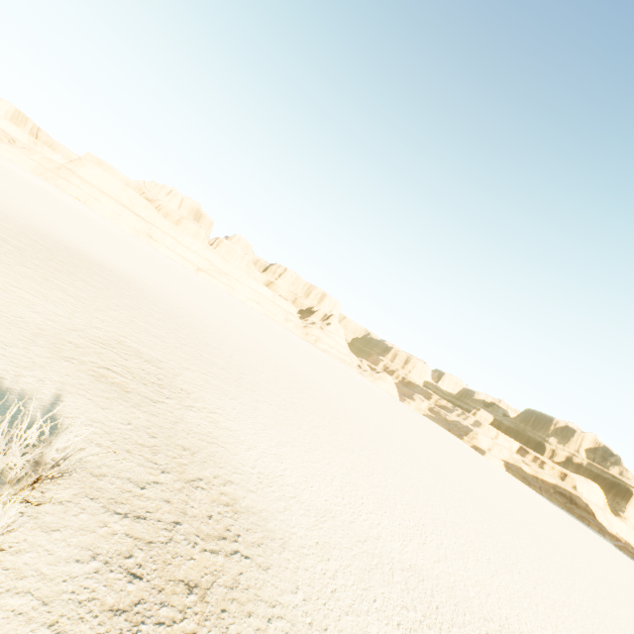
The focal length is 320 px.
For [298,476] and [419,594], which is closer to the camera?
[419,594]

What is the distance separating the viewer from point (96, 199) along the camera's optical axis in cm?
7225

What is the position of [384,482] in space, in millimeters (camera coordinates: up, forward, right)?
(-8003, 15289, 3273)

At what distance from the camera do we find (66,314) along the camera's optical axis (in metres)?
11.7

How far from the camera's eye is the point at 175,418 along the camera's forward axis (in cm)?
934

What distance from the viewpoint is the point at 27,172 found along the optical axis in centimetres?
5669

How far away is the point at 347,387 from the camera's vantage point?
46.1 meters

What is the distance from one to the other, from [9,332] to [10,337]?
0.29 m

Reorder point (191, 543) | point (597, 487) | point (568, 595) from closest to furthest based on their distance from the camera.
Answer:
point (191, 543), point (568, 595), point (597, 487)

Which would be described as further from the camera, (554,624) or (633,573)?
(633,573)

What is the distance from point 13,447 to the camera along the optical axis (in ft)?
15.5

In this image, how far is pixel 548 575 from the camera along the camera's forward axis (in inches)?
674

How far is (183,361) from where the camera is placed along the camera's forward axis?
14531mm

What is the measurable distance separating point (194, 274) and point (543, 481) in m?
97.3

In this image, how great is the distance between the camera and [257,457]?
33.0 ft

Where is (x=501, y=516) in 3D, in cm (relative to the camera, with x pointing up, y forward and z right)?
(-1549, 2459, 1433)

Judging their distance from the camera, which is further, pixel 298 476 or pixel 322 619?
pixel 298 476

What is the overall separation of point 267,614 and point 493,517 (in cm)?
2381

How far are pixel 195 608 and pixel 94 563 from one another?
62.2 inches

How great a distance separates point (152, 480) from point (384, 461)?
15.7 m

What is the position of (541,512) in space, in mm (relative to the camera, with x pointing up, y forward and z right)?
(-27041, 43812, 31011)

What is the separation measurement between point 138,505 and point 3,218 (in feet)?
75.9

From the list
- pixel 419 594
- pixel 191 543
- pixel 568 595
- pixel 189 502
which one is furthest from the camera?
pixel 568 595
